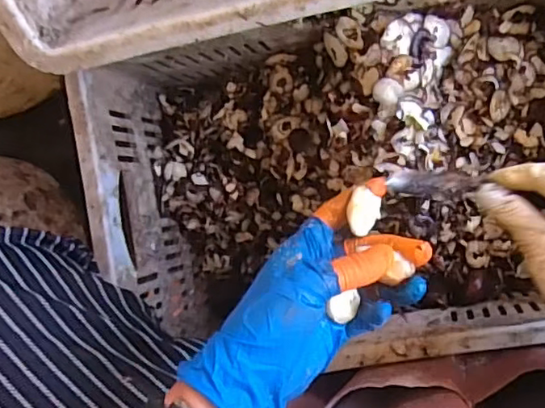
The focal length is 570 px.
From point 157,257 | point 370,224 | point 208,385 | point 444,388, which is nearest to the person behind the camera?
point 208,385

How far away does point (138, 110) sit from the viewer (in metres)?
0.626

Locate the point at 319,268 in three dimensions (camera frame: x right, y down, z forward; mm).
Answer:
(29, 37, 334)

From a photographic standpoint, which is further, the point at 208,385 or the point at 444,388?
the point at 444,388

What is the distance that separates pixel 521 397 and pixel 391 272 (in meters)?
0.204

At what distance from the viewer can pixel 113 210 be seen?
55.3 cm

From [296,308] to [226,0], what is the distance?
21.2cm

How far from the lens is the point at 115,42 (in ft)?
1.331

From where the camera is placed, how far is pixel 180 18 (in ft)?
1.285

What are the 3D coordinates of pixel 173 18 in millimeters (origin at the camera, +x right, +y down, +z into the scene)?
(-63, -124, 393)

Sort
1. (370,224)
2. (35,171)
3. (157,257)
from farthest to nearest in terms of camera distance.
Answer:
(35,171) → (157,257) → (370,224)

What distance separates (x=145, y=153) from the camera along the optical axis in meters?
0.622

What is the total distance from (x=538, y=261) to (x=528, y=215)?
3.2cm

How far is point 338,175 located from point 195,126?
0.192 m

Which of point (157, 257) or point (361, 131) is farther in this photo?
point (157, 257)

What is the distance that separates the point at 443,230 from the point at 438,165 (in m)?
0.068

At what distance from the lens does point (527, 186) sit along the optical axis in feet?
1.189

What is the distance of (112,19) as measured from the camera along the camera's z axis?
0.428m

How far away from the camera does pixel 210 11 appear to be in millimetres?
386

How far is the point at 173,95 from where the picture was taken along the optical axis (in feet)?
2.216

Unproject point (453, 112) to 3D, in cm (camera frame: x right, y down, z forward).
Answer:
(17.1, -8.6, 51.7)

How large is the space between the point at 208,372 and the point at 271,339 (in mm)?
38
